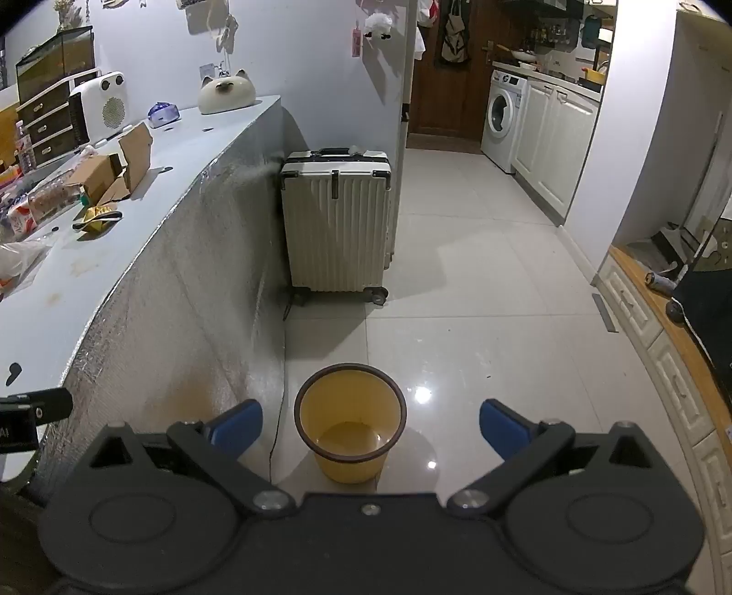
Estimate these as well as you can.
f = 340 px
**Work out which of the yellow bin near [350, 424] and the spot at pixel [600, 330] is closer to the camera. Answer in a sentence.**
From the camera's viewpoint, the closer of the yellow bin near [350, 424] and the spot at pixel [600, 330] is the yellow bin near [350, 424].

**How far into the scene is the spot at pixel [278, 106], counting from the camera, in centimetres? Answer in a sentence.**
The camera is separated from the spot at pixel [278, 106] by 87.5cm.

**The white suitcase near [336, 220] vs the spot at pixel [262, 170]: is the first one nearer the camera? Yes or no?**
no

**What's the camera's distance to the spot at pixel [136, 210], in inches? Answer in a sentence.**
From the viewpoint of this photo, the spot at pixel [136, 210] is 14.0in away.

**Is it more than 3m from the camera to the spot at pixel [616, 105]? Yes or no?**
no

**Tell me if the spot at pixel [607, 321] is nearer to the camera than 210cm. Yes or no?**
yes

